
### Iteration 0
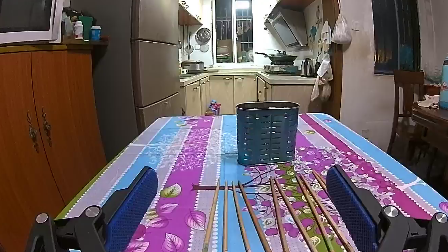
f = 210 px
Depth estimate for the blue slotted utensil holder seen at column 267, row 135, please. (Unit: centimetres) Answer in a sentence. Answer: The depth is 47.1 centimetres.
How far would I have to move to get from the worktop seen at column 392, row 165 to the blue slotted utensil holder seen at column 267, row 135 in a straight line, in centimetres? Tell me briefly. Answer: Best guess: 34.5 centimetres.
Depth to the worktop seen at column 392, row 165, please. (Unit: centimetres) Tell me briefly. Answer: Looks like 42.4 centimetres.

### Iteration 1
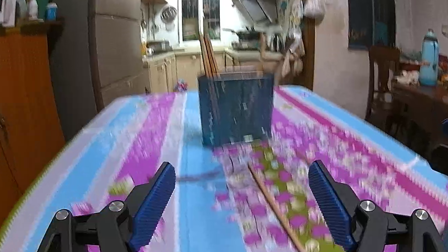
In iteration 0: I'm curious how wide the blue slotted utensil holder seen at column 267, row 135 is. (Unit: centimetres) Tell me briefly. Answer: Probably around 14.1 centimetres.
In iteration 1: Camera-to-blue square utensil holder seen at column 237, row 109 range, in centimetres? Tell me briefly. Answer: 38.3 centimetres.
